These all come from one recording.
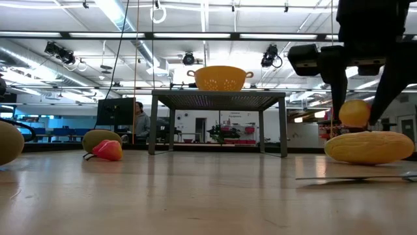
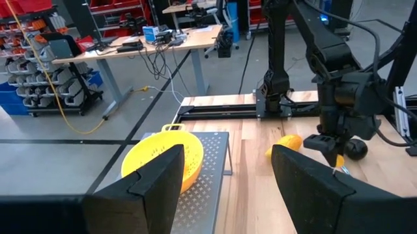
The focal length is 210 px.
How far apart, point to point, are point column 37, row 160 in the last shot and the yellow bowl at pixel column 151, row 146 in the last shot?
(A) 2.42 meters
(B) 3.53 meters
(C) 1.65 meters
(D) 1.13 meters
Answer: A
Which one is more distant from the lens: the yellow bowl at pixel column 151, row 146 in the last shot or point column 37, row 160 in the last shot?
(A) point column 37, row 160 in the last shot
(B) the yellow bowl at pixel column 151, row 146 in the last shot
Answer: A
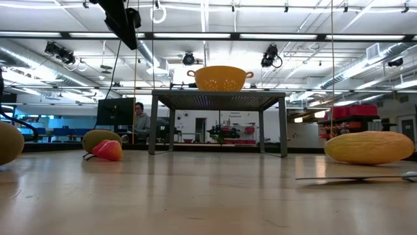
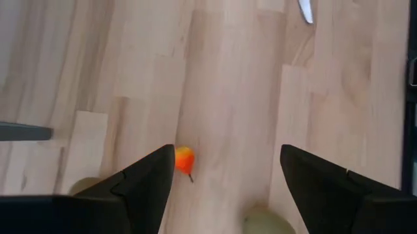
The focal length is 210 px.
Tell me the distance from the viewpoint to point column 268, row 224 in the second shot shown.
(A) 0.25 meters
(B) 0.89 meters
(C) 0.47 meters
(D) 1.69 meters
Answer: C
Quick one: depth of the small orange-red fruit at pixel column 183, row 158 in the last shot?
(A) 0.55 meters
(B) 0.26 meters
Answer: B
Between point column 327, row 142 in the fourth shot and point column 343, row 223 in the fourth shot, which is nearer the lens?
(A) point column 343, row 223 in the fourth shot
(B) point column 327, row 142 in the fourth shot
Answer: A
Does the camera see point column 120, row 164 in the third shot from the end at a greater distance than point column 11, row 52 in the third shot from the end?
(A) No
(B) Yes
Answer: A
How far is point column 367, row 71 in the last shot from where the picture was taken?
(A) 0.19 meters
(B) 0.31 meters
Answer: B
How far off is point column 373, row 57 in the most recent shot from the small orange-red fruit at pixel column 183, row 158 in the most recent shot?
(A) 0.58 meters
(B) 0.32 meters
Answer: B
